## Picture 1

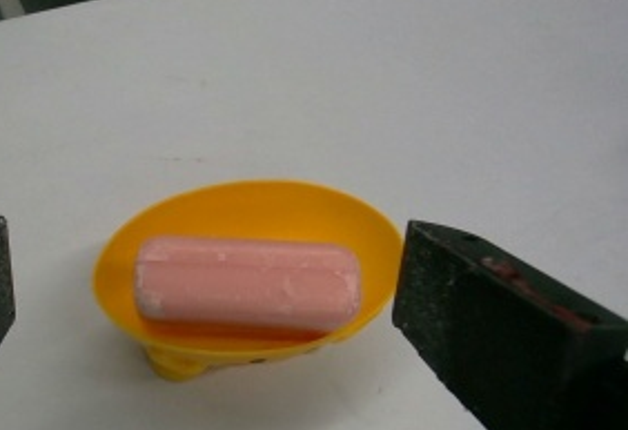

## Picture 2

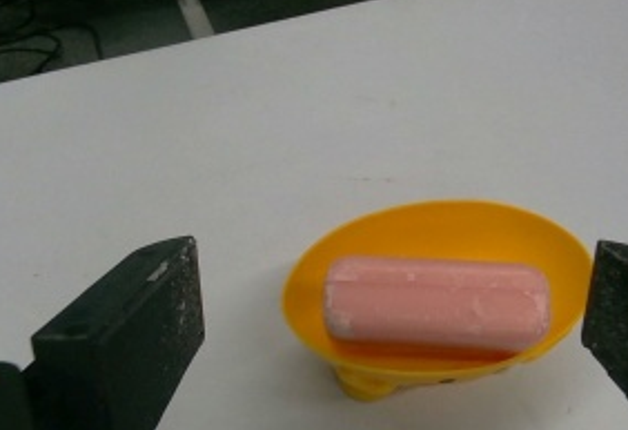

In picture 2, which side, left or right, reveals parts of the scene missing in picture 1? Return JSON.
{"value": "left"}

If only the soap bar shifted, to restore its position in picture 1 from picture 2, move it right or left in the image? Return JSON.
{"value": "left"}

